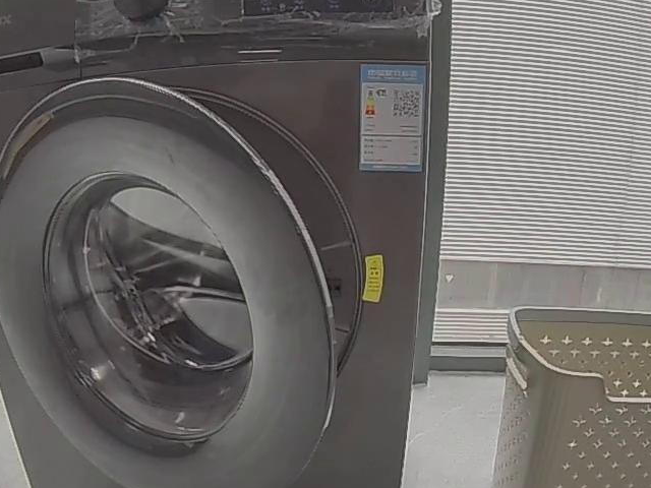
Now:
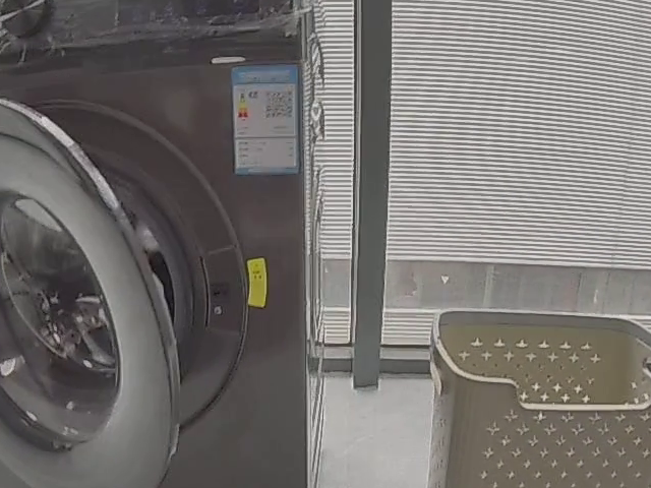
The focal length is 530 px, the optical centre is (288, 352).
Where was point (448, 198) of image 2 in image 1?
[496, 198]
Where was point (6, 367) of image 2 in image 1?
[100, 366]
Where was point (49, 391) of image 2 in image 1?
[141, 391]
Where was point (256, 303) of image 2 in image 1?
[371, 299]
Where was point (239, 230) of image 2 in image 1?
[358, 226]
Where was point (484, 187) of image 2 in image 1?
[531, 187]
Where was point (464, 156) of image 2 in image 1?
[513, 156]
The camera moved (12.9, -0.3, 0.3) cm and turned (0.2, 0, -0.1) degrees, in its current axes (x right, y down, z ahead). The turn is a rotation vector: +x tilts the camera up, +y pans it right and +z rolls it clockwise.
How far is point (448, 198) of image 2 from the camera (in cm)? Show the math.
Same point in image 1: (496, 198)
Lens distortion: too large to triangulate
Estimated depth ≈ 124.6 cm
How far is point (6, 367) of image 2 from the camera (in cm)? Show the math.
Same point in image 1: (100, 366)
Lens distortion: too large to triangulate
Estimated depth ≈ 68.8 cm
